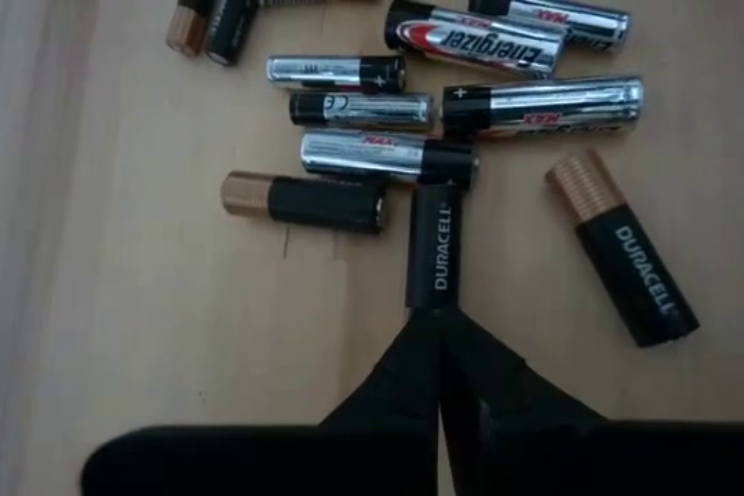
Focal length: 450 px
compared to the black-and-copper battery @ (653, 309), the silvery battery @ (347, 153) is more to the left in this shot.
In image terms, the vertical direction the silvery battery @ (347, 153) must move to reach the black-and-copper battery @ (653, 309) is down.
